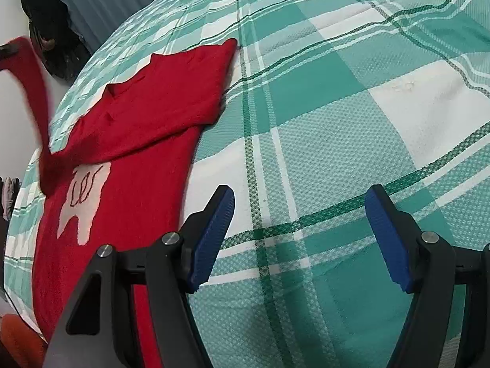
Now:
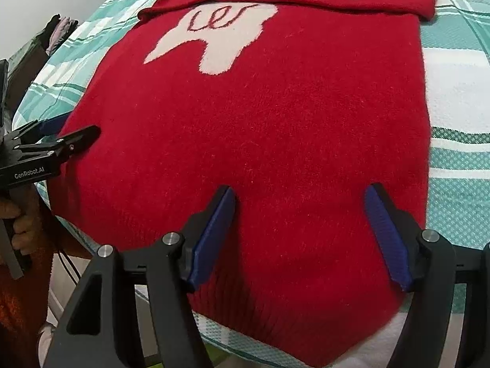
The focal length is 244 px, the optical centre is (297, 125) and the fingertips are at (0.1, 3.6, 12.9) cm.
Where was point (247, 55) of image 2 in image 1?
[94, 224]
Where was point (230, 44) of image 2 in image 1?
[88, 217]
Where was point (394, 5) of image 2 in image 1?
[177, 126]
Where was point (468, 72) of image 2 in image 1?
[222, 177]
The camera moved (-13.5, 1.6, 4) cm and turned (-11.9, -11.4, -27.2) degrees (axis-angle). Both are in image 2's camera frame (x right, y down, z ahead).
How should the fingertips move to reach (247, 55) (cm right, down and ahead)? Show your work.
In image 1: (94, 224)
Lens distortion: too large to triangulate
Depth ≈ 15.8 cm
Right of the camera ≈ -3.4 cm
Down from the camera ≈ -4.8 cm
From the fingertips = (right, down, depth) − fingertips = (-3.4, -4.8, 15.8) − (0.1, 3.6, 12.9) = (-3.5, -8.4, 2.9) cm
Is that point where the fingertips would close? no
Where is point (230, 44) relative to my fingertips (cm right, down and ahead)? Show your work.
In image 1: (88, 217)
Lens distortion: too large to triangulate
Depth ≈ 16.8 cm
Right of the camera ≈ -4.9 cm
Down from the camera ≈ -6.0 cm
From the fingertips = (right, down, depth) − fingertips = (-4.9, -6.0, 16.8) − (0.1, 3.6, 12.9) = (-5.0, -9.6, 3.9) cm
Is that point where the fingertips would close? no
